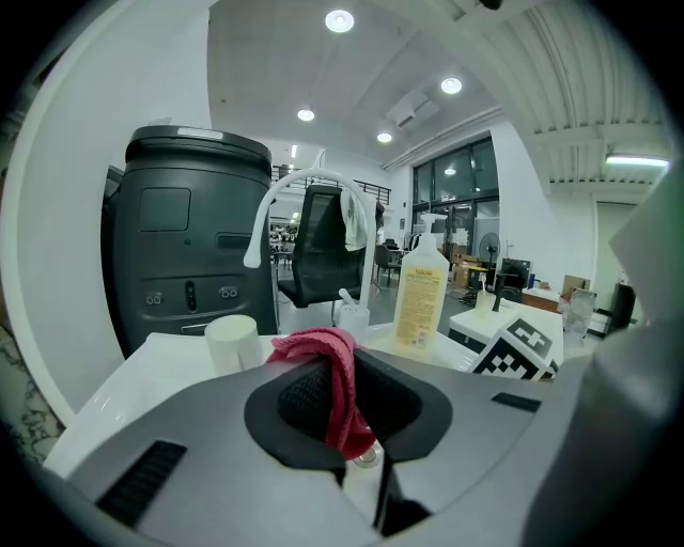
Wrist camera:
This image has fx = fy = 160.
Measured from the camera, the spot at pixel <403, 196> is six hundred twenty-three centimetres away.
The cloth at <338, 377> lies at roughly nine centimetres from the camera.
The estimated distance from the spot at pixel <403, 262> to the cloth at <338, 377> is twenty-eight centimetres.
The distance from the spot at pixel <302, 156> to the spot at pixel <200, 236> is six hundred fifteen centimetres.
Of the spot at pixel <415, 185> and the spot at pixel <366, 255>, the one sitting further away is the spot at pixel <415, 185>.
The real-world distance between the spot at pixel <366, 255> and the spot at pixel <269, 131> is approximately six hundred twenty-five centimetres.
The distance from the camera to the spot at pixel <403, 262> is thirty-three centimetres.
